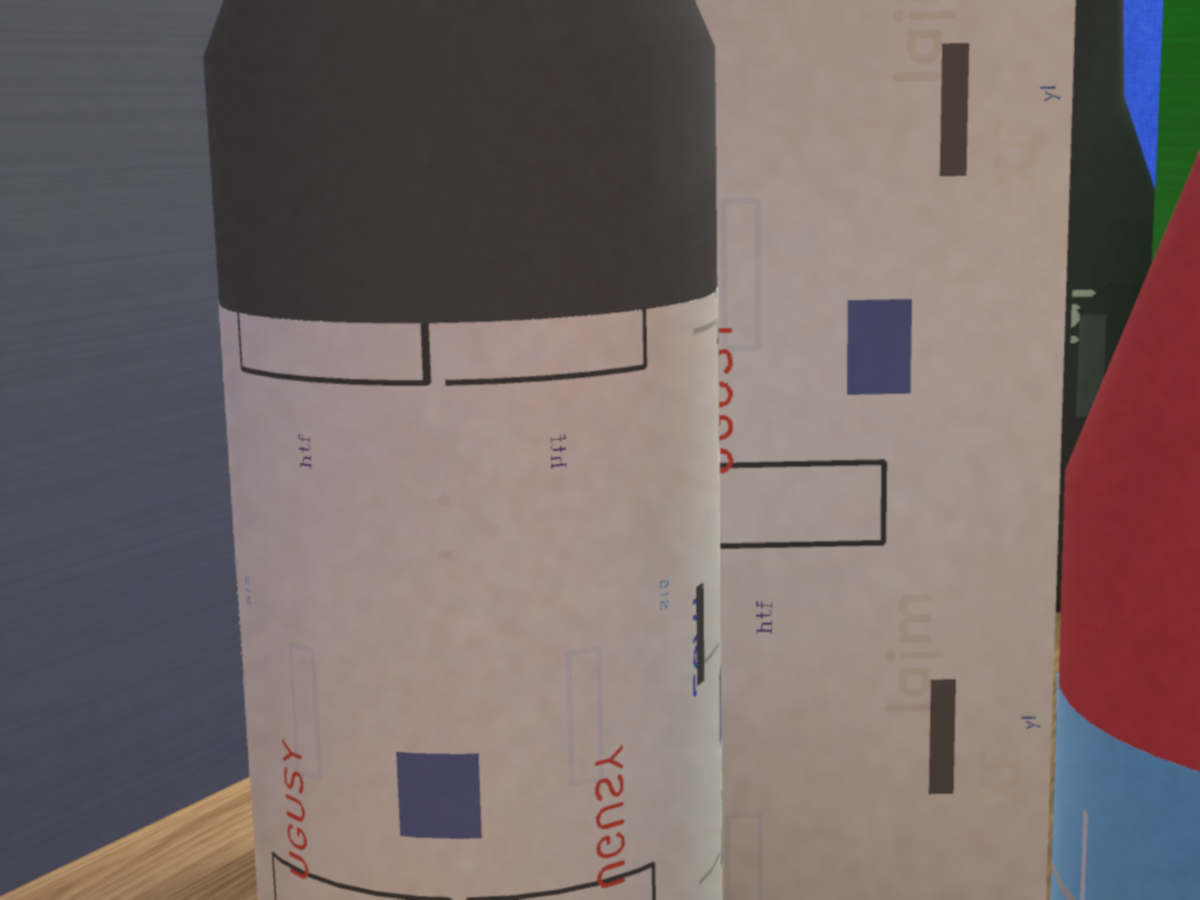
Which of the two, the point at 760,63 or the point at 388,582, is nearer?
the point at 388,582

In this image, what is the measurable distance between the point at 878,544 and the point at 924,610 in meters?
0.018

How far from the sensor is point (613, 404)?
23.4 centimetres

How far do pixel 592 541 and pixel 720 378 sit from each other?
11.9 cm

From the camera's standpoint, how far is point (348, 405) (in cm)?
23.0

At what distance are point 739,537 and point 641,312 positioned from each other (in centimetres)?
12.8

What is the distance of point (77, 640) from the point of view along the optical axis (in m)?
0.691

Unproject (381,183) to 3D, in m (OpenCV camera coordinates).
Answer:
(-0.029, -0.035, 0.223)

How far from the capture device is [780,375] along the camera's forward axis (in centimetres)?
34.9

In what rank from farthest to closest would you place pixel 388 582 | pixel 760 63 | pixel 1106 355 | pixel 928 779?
pixel 1106 355 → pixel 928 779 → pixel 760 63 → pixel 388 582

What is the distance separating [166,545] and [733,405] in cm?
43.7

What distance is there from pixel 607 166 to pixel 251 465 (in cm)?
6.7

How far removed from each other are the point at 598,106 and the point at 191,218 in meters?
0.530

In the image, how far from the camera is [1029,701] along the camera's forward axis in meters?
0.363

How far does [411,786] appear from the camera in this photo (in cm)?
23.9

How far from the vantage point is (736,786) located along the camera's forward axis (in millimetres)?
366

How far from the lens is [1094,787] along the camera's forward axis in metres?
0.174

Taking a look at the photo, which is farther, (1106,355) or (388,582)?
(1106,355)

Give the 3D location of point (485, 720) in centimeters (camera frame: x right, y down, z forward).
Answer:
(-1.6, 3.8, 23.6)

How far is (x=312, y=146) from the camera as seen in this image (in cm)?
22.5

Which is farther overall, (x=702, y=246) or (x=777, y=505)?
(x=777, y=505)

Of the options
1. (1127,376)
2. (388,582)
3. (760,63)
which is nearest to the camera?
(1127,376)

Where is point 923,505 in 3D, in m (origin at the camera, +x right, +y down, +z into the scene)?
(0.067, 0.012, 0.354)
